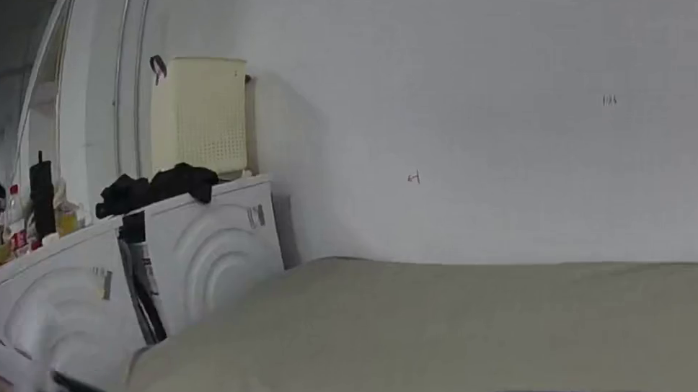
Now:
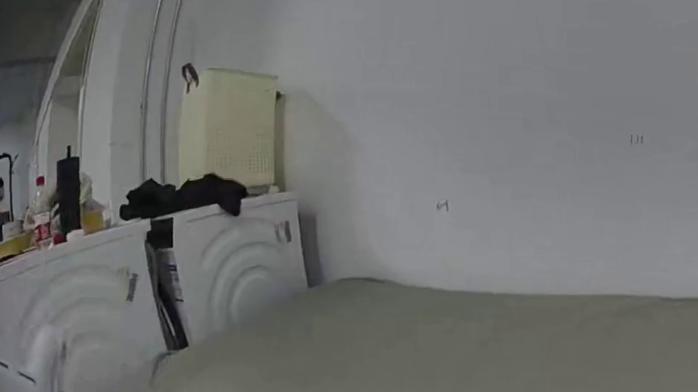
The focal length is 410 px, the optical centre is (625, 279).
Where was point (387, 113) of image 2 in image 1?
[356, 88]
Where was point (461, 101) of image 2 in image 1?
[430, 71]
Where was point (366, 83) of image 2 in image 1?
[334, 59]
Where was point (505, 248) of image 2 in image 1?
[479, 219]
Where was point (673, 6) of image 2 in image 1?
out of view
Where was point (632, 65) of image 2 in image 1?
[604, 25]
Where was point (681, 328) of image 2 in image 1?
[659, 295]
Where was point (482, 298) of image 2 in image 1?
[457, 271]
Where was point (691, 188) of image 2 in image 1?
[668, 150]
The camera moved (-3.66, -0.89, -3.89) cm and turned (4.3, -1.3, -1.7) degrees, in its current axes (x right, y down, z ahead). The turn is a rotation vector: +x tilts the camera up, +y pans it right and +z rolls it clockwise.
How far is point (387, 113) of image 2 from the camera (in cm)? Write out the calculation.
In image 1: (356, 88)
Lens distortion: too large to triangulate
Depth ≈ 121.4 cm
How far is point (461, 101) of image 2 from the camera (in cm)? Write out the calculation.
In image 1: (430, 71)
Lens distortion: too large to triangulate
Depth ≈ 118.7 cm
